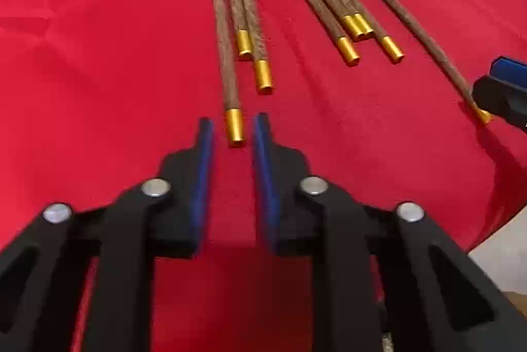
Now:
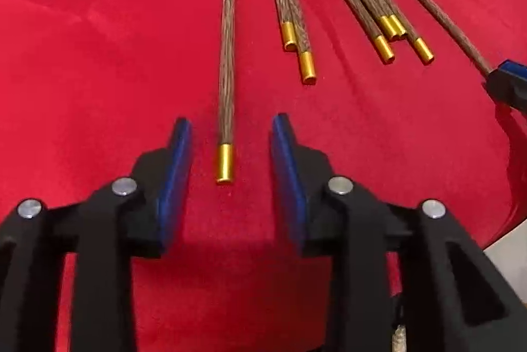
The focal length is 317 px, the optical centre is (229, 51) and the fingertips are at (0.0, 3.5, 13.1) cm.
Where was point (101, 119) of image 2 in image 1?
[62, 141]
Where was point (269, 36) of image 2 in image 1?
[226, 45]
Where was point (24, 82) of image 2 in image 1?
out of view
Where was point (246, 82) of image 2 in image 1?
[201, 95]
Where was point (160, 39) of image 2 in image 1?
[117, 56]
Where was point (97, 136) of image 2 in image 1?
[59, 158]
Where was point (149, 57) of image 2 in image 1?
[107, 76]
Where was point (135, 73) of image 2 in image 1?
[94, 93]
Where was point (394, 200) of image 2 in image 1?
[370, 202]
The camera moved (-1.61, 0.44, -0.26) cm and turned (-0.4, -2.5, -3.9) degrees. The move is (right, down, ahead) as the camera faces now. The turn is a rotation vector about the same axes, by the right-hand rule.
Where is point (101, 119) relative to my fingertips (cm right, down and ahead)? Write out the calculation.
Match in image 1: (62, 141)
Lens distortion: too large to triangulate
Depth ≈ 13.7 cm
Right of the camera ≈ -6.0 cm
Down from the camera ≈ 3.2 cm
Offset = (right, down, depth) - fingertips = (-6.0, 3.2, 13.7) - (0.0, 3.5, 13.1) = (-6.0, -0.3, 0.6) cm
Is that point where the fingertips would close? no
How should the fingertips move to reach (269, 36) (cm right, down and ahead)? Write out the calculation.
Match in image 1: (226, 45)
Lens distortion: small
Corrected for the turn = (226, 45) rotated by (0.4, 2.5, 3.9) degrees = (240, 43)
Disparity in x = 240 - 269 = -29 px
Pixels from centre = 240 - 229 = 11 px
Depth = (focal length × move right - pixels from centre × move ahead) / disparity = (317 × (-1.61) - 11 × (-0.26)) / (-29) = (-510.37 - (-2.86)) / (-29) = -507.51 / (-29) = 17.5 cm
Right of the camera = (x - centre x) × depth / focal length = (269 - 229) × 17.5 / 317 = 2.2 cm
Down from the camera = (y - centre y) × depth / focal length = (36 - 51) × 17.5 / 317 = -0.8 cm
Offset = (right, down, depth) - fingertips = (2.2, -0.8, 17.5) - (0.0, 3.5, 13.1) = (2.2, -4.3, 4.4) cm
Is that point where the fingertips would close? no
